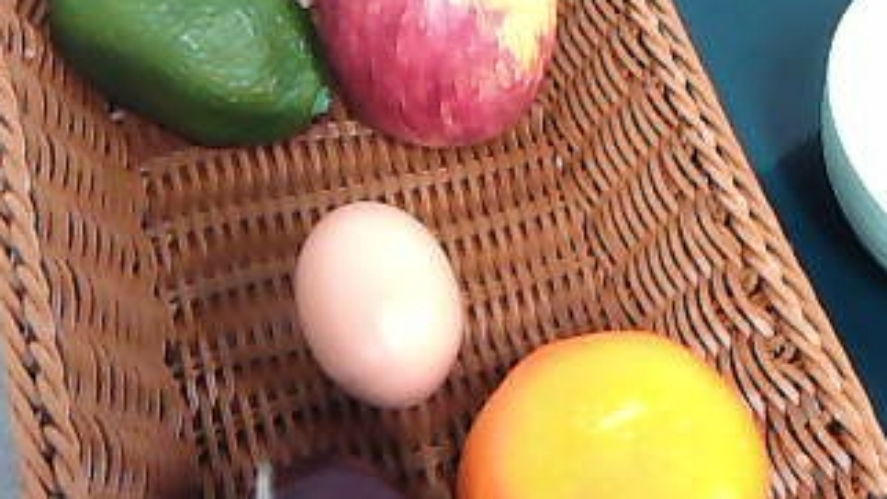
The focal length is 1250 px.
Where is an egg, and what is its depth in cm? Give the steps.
Pixel: (381, 301)
Endpoints: (336, 208), (424, 404)
Span in pixels = sqrt((424 - 336)**2 + (404 - 208)**2) = 215 px
True span ~ 6.0 cm
Depth = focal length * true span / span in pixels = 1250 * 6.0 / 215 = 34.9 cm
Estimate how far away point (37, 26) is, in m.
0.364
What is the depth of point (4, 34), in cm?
34.3
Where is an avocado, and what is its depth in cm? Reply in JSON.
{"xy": [188, 31], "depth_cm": 34.9}
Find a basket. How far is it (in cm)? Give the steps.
Pixel: (23, 208)
Endpoints: (16, 444), (744, 156)
Span in pixels = sqrt((744 - 16)**2 + (444 - 156)**2) = 783 px
True span ~ 20.0 cm
Depth = focal length * true span / span in pixels = 1250 * 20.0 / 783 = 31.9 cm
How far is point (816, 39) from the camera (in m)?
0.467
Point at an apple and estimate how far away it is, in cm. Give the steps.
Pixel: (442, 12)
Endpoints: (318, 16), (555, 16)
Span in pixels = 555 - 318 = 237 px
True span ~ 6.8 cm
Depth = focal length * true span / span in pixels = 1250 * 6.8 / 237 = 35.9 cm
